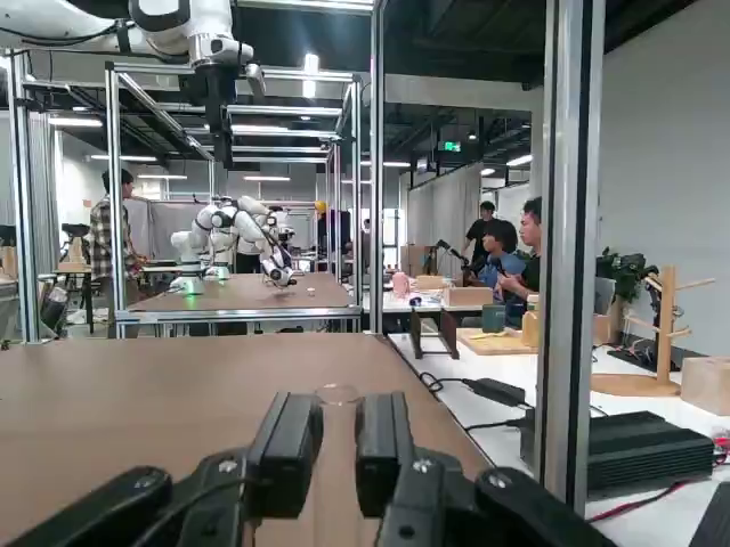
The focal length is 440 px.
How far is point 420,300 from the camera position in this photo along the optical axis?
246.1cm

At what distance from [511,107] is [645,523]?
5.726m

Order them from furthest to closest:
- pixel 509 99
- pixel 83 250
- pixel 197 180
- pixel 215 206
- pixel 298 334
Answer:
pixel 197 180 > pixel 509 99 > pixel 83 250 > pixel 215 206 > pixel 298 334

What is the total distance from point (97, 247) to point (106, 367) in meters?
3.394

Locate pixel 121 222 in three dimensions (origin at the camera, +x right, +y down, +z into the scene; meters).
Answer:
(-1.320, -0.296, 2.344)

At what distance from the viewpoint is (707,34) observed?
12.674ft

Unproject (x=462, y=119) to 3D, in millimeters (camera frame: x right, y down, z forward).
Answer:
(1377, -2332, 6443)

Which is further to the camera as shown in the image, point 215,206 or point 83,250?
point 83,250

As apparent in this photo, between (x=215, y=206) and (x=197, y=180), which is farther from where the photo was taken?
(x=197, y=180)

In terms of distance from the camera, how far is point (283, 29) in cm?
436.0

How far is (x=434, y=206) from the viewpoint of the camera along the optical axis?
6.562 m

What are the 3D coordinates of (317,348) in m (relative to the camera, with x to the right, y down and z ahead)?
(-0.163, 0.226, 1.423)

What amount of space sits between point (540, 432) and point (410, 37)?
5213 millimetres

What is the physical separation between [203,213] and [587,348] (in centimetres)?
265.2

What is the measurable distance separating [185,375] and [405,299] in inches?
66.87

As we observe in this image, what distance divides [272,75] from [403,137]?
15.082 feet

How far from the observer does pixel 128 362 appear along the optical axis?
4.091 ft

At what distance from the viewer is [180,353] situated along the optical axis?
4.426 ft

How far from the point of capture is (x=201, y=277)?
309.2cm

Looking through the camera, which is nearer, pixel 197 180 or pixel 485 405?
pixel 485 405

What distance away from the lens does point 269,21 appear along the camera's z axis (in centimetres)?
425.3

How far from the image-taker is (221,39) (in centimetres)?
82.7

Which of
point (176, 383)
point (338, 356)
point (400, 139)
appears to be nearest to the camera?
point (176, 383)
